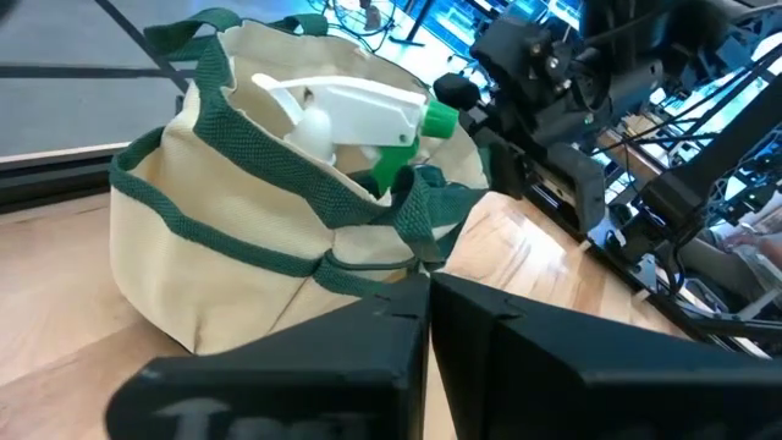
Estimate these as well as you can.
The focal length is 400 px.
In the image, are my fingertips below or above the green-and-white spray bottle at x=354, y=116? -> Below.
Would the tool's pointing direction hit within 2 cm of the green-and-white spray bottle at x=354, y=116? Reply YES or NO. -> NO.
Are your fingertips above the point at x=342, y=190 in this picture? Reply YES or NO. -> NO.
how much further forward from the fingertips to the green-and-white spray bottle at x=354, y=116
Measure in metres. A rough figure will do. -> 0.09 m.
